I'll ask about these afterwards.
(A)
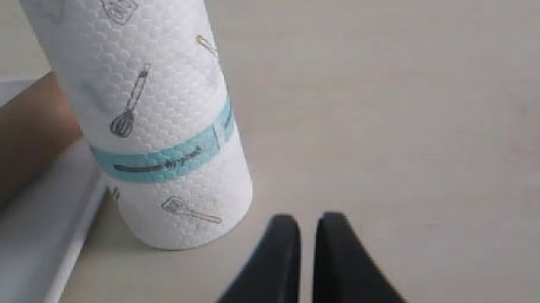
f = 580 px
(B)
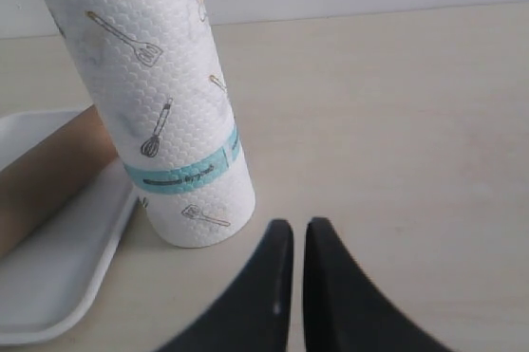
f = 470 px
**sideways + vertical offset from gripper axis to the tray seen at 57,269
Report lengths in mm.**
left 173 millimetres; down 143 millimetres

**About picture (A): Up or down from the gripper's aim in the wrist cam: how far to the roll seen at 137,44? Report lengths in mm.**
up 4 millimetres

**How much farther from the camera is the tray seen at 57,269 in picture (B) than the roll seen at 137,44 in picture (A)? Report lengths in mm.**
78 millimetres

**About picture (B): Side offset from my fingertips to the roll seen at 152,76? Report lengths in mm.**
left 80 millimetres

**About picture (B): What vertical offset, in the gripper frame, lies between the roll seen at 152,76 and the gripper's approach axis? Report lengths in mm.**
up 8 millimetres

